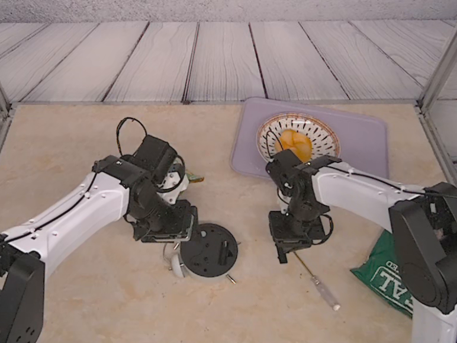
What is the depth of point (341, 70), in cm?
119.2
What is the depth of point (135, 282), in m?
0.910
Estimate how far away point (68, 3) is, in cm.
104.4
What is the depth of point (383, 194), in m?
0.589
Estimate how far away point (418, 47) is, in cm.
113.5
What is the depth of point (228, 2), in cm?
104.2
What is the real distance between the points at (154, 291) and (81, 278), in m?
0.153
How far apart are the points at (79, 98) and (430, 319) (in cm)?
99.0
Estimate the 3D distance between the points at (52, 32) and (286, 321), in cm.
84.3
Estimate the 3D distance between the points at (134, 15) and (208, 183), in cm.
43.7
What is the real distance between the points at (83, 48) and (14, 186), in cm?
38.0
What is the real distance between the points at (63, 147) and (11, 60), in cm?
26.3
